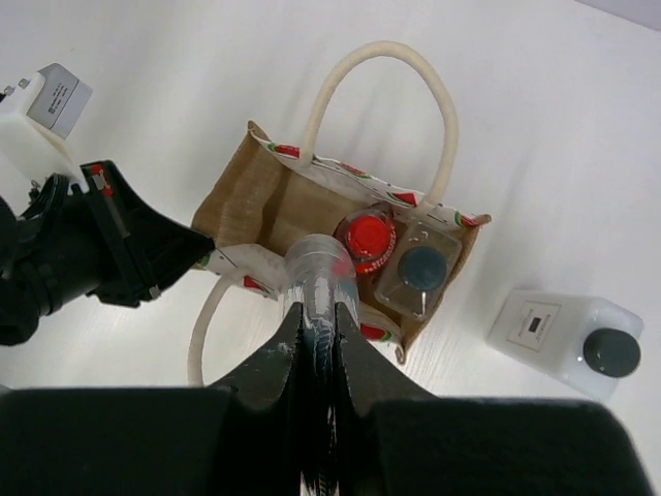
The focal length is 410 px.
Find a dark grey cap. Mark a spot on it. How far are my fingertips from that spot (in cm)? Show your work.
Where the fingertips would meet: at (320, 306), depth ≈ 14.9 cm
Dark grey cap: at (611, 351), depth ≈ 29.8 cm
Forward = object depth - fingertip depth = 29.8 - 14.9 = 14.9 cm
Right of the fingertips ≈ 21.3 cm
Down from the fingertips ≈ 5.5 cm
Total distance = sqrt(forward^2 + right^2 + down^2) = sqrt(14.9^2 + 21.3^2 + 5.5^2) = 26.6 cm
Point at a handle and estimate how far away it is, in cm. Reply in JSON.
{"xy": [379, 49], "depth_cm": 27.8}
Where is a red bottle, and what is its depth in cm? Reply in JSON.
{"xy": [366, 231], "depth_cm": 27.8}
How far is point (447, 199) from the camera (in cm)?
47.5
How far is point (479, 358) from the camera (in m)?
0.471
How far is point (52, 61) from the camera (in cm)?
49.6
